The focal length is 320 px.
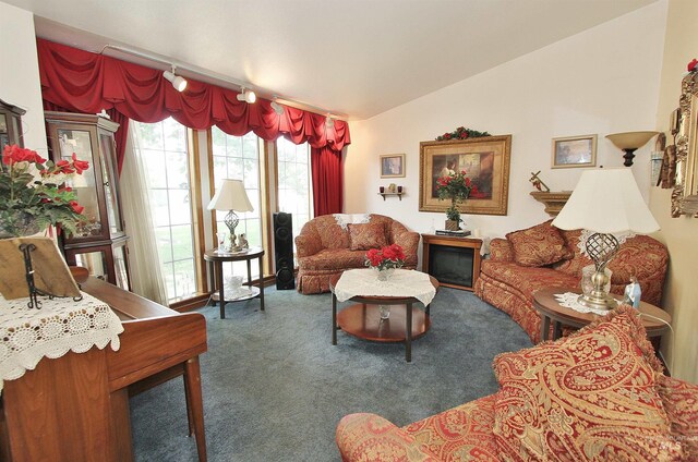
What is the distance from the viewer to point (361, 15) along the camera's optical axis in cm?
265

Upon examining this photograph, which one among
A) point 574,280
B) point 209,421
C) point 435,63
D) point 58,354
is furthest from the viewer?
point 435,63

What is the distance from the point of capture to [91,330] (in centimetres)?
109

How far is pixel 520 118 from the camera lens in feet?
13.4

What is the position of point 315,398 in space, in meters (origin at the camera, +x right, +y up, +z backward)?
(-0.22, -1.09, -2.10)

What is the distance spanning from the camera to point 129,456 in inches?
52.0

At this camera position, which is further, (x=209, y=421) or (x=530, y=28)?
(x=530, y=28)

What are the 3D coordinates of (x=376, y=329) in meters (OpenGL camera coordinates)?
(0.24, -0.86, -2.80)

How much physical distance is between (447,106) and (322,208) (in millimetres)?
2439

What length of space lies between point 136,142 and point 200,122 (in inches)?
25.2

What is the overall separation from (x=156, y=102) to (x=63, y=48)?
2.35 ft

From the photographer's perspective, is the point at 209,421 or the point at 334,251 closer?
the point at 209,421

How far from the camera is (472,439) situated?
109cm

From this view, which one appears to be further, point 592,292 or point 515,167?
point 515,167

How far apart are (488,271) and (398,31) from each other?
270cm

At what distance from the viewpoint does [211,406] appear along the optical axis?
2.01 meters

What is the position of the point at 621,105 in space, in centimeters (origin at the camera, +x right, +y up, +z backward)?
(291, 134, -344)

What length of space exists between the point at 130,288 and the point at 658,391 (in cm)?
355

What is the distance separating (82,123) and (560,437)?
10.8 ft

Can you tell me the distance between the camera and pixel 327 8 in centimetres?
250

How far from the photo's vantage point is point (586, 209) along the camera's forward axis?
5.51ft

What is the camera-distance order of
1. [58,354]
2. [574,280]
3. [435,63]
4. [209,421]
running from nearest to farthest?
[58,354], [209,421], [574,280], [435,63]

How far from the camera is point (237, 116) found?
3.81m
